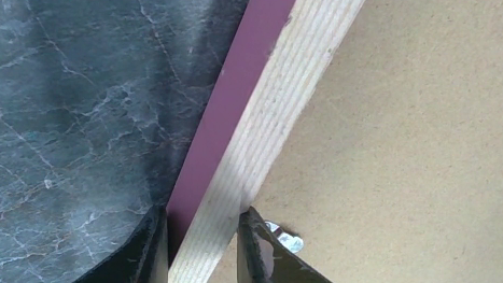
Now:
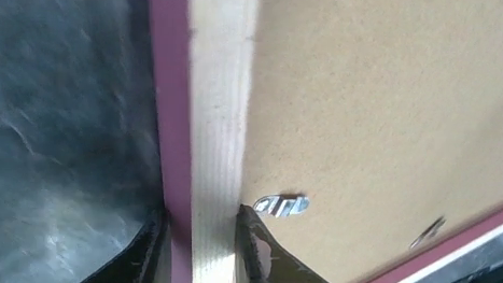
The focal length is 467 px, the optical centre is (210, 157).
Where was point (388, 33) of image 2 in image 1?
[445, 136]
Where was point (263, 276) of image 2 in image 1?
on the gripper
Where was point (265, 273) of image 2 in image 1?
on the gripper
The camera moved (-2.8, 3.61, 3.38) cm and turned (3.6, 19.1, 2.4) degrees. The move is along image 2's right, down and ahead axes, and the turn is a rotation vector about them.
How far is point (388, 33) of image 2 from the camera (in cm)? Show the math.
Same point in image 1: (445, 136)
Lens distortion: small
With the camera's turn undone = (445, 136) rotated by (-3.6, -19.1, -2.4) degrees = (272, 160)
Disparity in y = 160 - 33 = 127 px
Pixels from centre = 160 - 157 = 3 px
Depth = (focal length · move down - pixels from centre · move ahead) / disparity = (467 · 3.61 - 3 · 3.38) / 127 = (1685.87 - 10.14) / 127 = 1675.73 / 127 = 13.2 cm
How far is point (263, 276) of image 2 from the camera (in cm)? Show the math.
Same point in image 1: it moves with the camera, so can't triangulate
Depth by eye ≈ 8.9 cm
